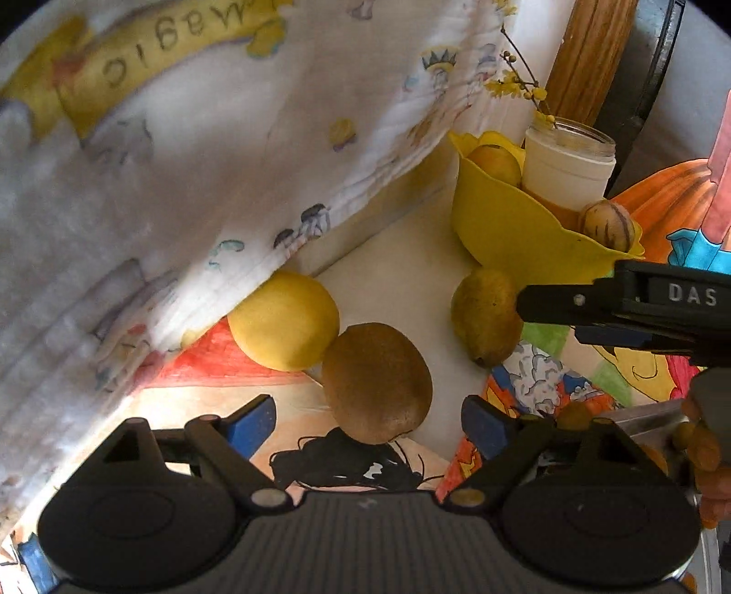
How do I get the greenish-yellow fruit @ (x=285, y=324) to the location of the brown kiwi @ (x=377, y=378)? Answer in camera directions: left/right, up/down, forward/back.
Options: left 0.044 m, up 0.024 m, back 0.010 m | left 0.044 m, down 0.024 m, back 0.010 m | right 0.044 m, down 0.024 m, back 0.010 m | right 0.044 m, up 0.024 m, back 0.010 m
right 0.044 m, down 0.024 m, back 0.010 m
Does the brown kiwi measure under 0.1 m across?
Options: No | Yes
Yes
